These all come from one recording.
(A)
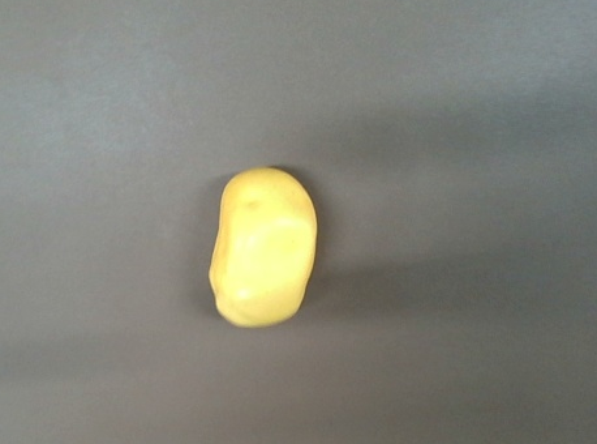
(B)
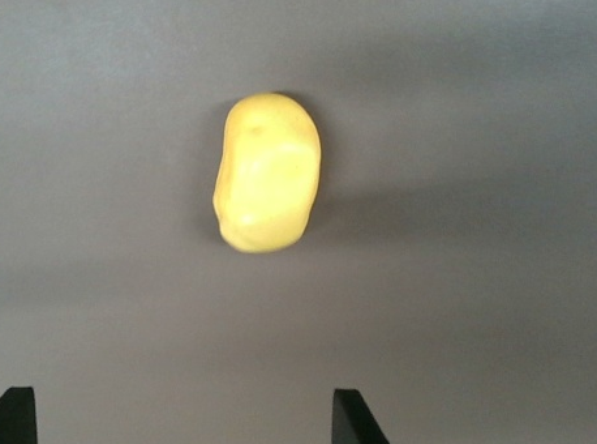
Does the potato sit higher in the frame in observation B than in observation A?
yes
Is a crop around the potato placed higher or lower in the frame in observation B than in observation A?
higher
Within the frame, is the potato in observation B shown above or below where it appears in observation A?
above
